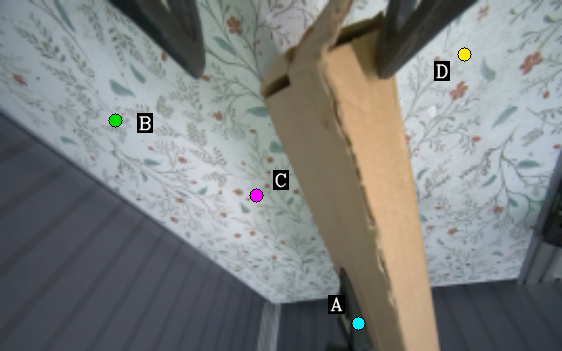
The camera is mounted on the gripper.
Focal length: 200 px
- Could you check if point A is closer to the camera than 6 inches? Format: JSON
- {"estimate": false}
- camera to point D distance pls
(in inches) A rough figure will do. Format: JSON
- {"estimate_in": 8}
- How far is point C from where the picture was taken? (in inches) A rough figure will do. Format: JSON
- {"estimate_in": 15}
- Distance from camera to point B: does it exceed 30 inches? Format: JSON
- {"estimate": false}
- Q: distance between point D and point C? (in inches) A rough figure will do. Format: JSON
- {"estimate_in": 13}
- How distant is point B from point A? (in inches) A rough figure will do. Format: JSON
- {"estimate_in": 17}
